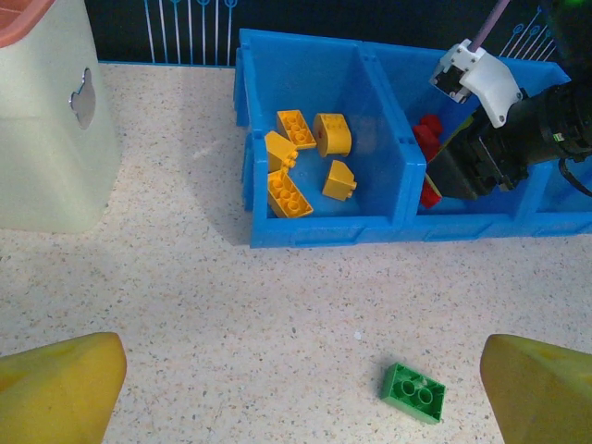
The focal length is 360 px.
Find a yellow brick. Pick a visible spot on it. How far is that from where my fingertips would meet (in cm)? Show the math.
Where the fingertips would meet: at (300, 353), depth ~ 9.3 cm
Yellow brick: at (339, 185), depth ~ 41.6 cm
Ahead = object depth - fingertip depth = 41.6 - 9.3 = 32.3 cm
Right of the fingertips ~ 4.9 cm
Down from the fingertips ~ -7.6 cm
Total distance = sqrt(ahead**2 + right**2 + down**2) = sqrt(32.3**2 + 4.9**2 + (-7.6)**2) = 33.5 cm
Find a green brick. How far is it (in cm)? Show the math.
Location: (408, 390)
Opposite edges: (385, 379), (441, 407)
Size in pixels = sqrt((441 - 385)**2 + (407 - 379)**2) = 63 px
True size ~ 5.2 cm
Distance from the camera = focal length * true size / size in pixels = 360 * 5.2 / 63 = 29.7 cm
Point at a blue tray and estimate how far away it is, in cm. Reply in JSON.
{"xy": [375, 83], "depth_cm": 39.7}
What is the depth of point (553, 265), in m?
0.451
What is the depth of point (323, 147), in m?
0.457
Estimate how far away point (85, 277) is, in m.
0.330
